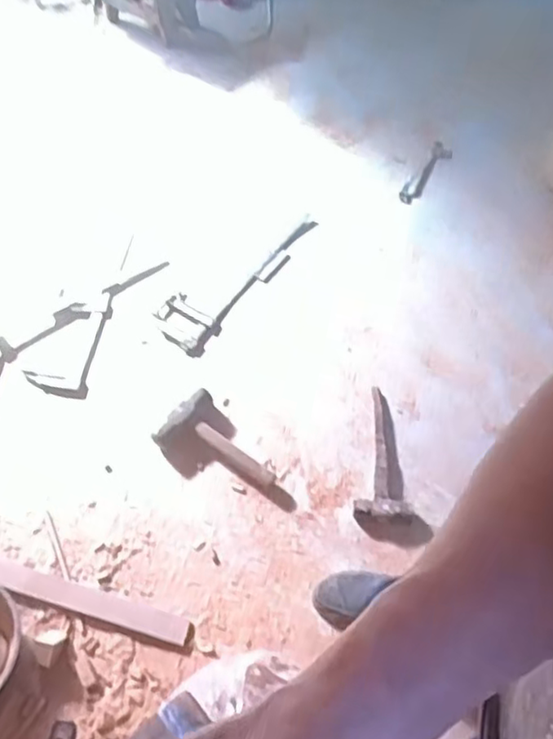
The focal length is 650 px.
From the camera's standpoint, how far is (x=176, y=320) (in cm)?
173.5

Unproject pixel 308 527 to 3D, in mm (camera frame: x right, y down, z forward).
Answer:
(72, 354, 1456)

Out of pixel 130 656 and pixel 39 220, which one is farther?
pixel 39 220

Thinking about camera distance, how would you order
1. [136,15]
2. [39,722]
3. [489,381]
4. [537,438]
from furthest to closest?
[136,15] > [489,381] > [39,722] > [537,438]

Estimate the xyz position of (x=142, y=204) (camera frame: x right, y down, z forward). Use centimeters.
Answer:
(-40.8, -50.1, 195.6)

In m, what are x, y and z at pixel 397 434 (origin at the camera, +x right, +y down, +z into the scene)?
(0.290, 0.157, 1.570)

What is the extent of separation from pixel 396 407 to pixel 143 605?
75.1cm

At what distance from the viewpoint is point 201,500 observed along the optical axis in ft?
4.892

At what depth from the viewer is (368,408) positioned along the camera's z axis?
5.274 ft

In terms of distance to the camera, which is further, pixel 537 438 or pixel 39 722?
pixel 39 722

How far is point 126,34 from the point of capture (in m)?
2.381

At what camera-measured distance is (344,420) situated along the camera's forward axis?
5.214ft

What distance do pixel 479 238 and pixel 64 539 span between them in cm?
133.5

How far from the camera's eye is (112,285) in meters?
1.800

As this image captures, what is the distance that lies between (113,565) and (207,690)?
0.355m

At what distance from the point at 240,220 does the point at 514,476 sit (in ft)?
5.224

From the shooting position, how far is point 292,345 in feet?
5.619

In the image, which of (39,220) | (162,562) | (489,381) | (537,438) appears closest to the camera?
(537,438)

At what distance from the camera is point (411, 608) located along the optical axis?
29.1cm

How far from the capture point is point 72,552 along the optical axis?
1.422 meters

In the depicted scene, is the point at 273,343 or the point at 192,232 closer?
the point at 273,343

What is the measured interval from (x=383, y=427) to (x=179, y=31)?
5.653ft

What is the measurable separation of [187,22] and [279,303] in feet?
4.301
